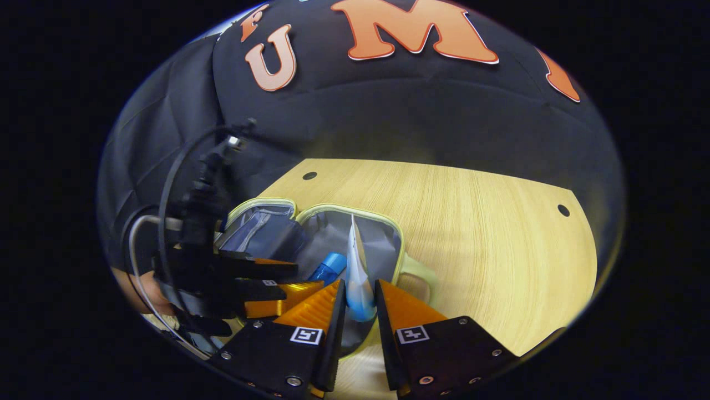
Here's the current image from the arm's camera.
**Question:** Note to self: check how much farther the surface at (x=441, y=121) is from the camera than the white-and-blue tube near (x=358, y=273). [meters]
**Answer:** Approx. 0.260 m.

**Question:** From where this photo was taken, how far away is the surface at (x=359, y=266), in meters?
**Answer:** Approx. 0.121 m.

**Question:** Which sits in front relative to the camera, the surface at (x=451, y=231) or the surface at (x=385, y=189)?
**Answer:** The surface at (x=451, y=231).

**Question:** So how far is the white-and-blue tube near (x=358, y=273) from the surface at (x=385, y=189), in meters?
**Answer:** Approx. 0.387 m.

